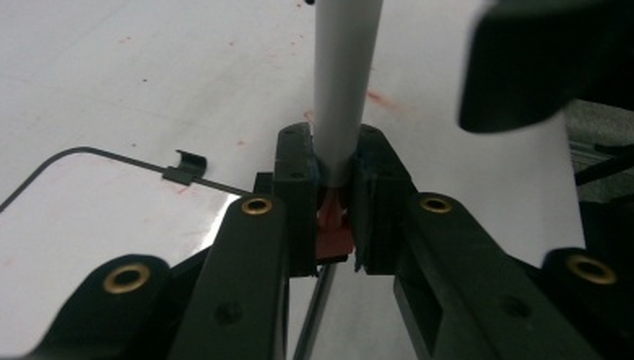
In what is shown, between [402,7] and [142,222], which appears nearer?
[142,222]

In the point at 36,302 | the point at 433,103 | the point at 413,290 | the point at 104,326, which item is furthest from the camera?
the point at 433,103

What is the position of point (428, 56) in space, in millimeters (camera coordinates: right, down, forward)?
(83, -92, 262)

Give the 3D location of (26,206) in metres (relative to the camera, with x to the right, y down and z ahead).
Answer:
(-0.145, 0.013, 0.171)

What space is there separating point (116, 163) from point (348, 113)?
159 mm

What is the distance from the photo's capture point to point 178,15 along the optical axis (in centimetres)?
28.8

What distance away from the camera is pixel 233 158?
0.197 m

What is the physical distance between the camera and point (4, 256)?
0.508ft

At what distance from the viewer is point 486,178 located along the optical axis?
0.194m

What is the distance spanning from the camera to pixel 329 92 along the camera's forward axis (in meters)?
0.078

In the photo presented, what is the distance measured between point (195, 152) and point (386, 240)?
14.7 centimetres

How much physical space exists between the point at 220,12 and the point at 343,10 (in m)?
0.268

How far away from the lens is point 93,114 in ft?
0.702

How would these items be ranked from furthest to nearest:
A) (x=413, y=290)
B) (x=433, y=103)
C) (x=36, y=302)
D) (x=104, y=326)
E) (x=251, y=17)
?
(x=251, y=17), (x=433, y=103), (x=36, y=302), (x=413, y=290), (x=104, y=326)

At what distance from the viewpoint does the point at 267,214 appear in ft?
0.233

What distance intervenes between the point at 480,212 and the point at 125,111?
0.703 feet

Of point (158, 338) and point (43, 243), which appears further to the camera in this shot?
point (43, 243)

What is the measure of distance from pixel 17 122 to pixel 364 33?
237 millimetres

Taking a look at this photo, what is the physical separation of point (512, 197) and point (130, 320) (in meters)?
0.189

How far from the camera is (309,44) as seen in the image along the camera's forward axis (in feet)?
0.874

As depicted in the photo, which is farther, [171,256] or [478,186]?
[478,186]

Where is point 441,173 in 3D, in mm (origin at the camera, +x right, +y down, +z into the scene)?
(68, -4, 195)

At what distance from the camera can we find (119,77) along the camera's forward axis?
9.34 inches
